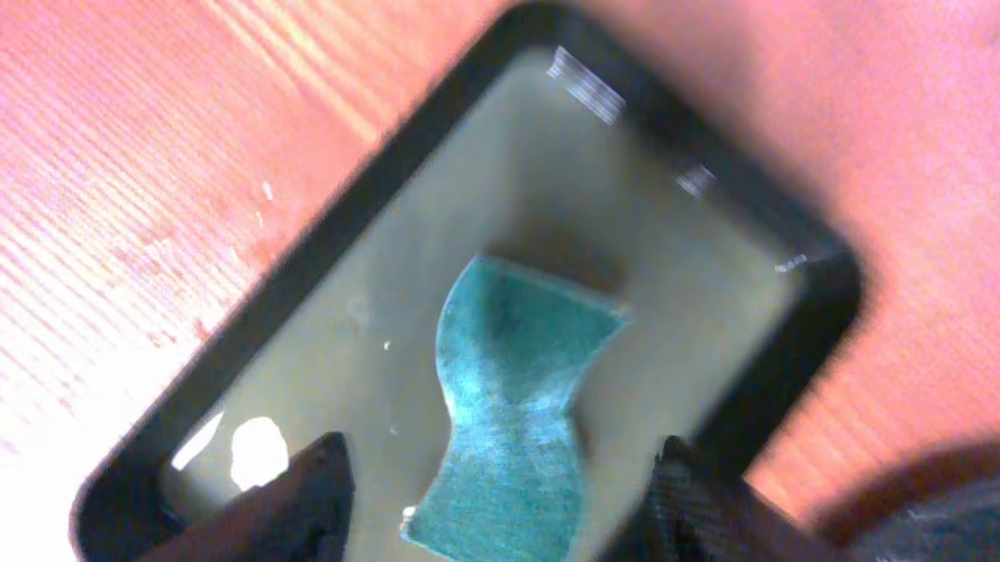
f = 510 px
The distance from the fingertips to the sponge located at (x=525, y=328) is 10 cm.
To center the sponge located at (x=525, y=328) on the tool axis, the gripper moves 1 cm right and 3 cm down.
